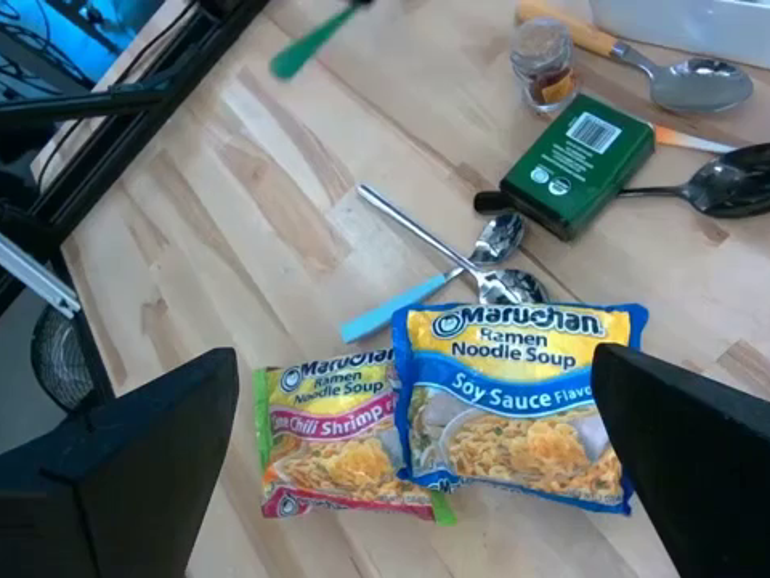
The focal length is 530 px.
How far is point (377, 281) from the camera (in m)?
0.409
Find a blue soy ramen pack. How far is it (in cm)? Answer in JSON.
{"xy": [496, 415], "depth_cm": 28.9}
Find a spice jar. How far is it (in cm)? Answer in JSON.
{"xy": [543, 42], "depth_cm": 33.9}
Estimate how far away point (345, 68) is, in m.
0.498
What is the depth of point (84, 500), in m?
0.060
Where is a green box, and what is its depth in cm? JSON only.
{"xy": [592, 150], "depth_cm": 32.7}
